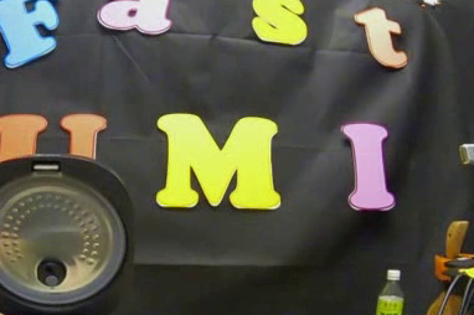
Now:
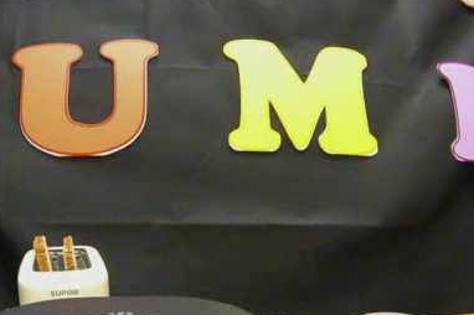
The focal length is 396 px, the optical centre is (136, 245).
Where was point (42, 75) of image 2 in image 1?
[15, 141]
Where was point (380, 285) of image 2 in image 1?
[280, 313]
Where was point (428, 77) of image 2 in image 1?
[333, 138]
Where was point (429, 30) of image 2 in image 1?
[341, 93]
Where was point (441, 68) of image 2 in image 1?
[345, 130]
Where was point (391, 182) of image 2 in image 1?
[292, 229]
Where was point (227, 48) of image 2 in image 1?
[161, 122]
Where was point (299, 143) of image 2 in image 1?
[213, 200]
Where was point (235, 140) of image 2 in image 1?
[161, 198]
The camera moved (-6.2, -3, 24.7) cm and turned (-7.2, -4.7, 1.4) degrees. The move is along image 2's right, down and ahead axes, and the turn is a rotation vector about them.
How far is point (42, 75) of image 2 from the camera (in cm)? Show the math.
Same point in image 1: (15, 141)
Lens distortion: too large to triangulate
Estimated depth: about 84.8 cm
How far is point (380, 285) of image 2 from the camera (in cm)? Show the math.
Same point in image 1: (280, 313)
Lens distortion: too large to triangulate
Estimated depth: about 81.9 cm
